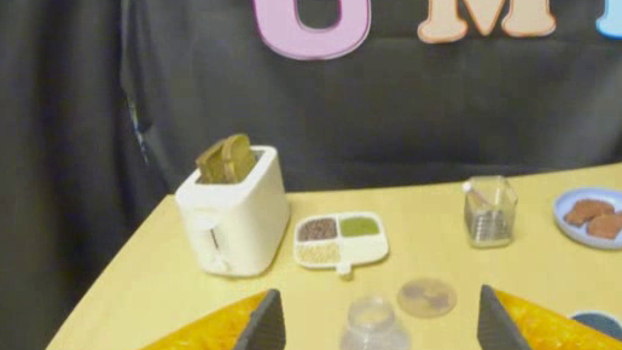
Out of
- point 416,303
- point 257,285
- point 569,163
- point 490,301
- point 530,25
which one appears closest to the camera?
point 490,301

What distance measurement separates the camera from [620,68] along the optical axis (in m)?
0.785

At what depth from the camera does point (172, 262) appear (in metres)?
0.676

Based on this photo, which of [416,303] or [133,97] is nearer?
[416,303]

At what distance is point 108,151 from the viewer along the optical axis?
2.899 ft

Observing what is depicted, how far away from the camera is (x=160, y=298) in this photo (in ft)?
1.896

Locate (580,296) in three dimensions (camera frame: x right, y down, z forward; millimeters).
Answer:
(388, 224, 468)

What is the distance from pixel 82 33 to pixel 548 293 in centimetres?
111.1

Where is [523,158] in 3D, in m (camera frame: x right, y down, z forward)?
(0.556, -0.042, 0.937)

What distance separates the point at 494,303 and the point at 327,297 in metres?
0.477

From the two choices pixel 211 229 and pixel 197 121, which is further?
pixel 197 121

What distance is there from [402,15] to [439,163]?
0.435 meters

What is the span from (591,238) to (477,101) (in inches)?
19.09

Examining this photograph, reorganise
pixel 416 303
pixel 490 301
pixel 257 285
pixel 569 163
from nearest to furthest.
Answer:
1. pixel 490 301
2. pixel 416 303
3. pixel 257 285
4. pixel 569 163

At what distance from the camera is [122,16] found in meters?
0.836

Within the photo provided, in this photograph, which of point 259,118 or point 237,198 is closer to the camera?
point 237,198

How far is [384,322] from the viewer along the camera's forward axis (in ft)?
0.961

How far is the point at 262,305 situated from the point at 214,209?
44.2 cm

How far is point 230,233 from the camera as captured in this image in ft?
1.893

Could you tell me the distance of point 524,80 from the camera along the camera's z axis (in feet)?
2.782

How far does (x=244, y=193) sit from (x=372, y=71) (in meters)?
0.504

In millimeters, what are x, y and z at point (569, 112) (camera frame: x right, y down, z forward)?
(672, -180, 867)

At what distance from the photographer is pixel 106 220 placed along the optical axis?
91.3 centimetres
